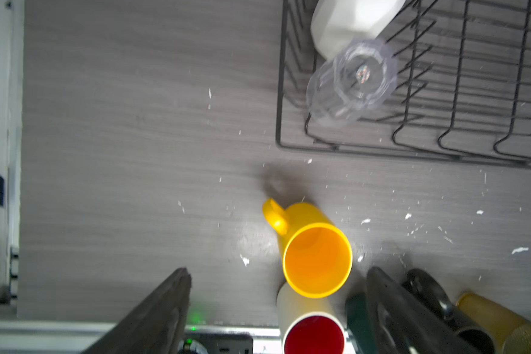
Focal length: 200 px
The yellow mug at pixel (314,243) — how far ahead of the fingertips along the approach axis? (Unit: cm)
15.6 cm
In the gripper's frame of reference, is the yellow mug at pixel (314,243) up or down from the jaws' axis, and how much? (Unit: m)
0.143 m down
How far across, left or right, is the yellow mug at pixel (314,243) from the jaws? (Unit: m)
0.059 m to the right
